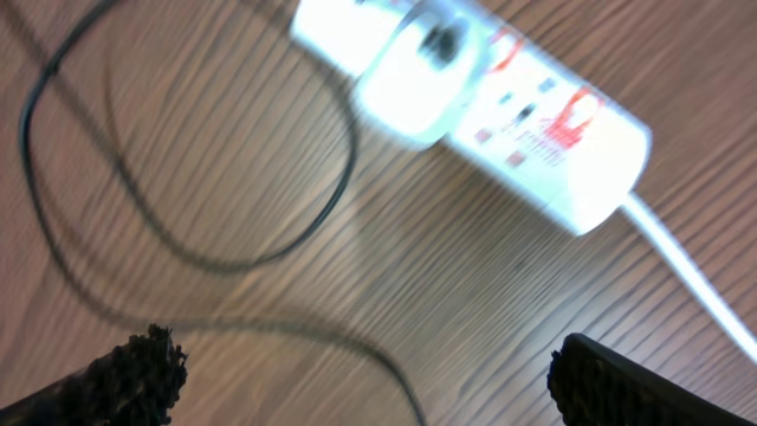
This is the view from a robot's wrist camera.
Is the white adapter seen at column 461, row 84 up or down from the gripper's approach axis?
Up.
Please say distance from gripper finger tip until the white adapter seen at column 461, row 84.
5.1 inches.
